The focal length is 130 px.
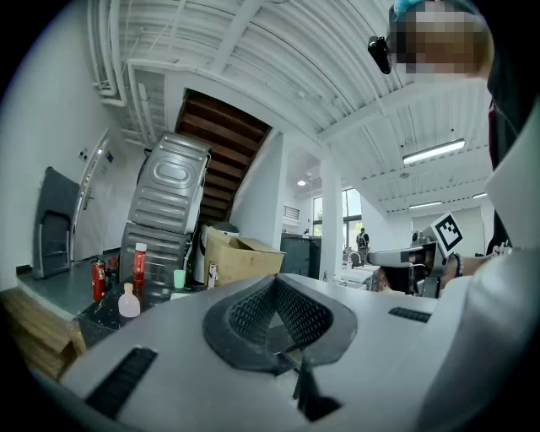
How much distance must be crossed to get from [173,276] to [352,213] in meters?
7.033

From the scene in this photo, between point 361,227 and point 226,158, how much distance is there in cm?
646.7

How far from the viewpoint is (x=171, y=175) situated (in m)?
0.869

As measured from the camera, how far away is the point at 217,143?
1711 mm

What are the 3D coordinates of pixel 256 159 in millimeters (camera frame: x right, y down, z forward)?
(-277, -1032, 2264)

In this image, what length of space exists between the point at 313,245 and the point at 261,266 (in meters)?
1.190

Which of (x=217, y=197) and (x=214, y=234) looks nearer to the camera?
(x=214, y=234)

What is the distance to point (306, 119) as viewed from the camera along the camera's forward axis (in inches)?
62.57

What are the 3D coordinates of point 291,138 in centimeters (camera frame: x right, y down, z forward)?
(28.9, -110.3, 169.3)

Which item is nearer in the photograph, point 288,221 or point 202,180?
point 202,180

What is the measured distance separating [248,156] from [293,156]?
1888 millimetres

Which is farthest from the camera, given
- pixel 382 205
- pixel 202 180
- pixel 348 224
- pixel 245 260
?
pixel 348 224

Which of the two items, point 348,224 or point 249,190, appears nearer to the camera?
point 249,190

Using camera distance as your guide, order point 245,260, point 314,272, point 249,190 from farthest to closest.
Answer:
point 249,190, point 314,272, point 245,260

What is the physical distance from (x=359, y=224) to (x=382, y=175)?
376.7 centimetres

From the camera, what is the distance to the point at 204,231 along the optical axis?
5.234 feet

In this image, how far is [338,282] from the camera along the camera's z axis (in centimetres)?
124.7

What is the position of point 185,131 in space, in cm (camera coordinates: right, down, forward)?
(-123.2, -118.3, 141.8)

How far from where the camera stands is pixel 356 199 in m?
5.787

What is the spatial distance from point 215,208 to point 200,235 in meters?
1.057

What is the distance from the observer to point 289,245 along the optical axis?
153.6 centimetres

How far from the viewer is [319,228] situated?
18.870 ft

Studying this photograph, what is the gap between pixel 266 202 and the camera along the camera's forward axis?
1620 mm
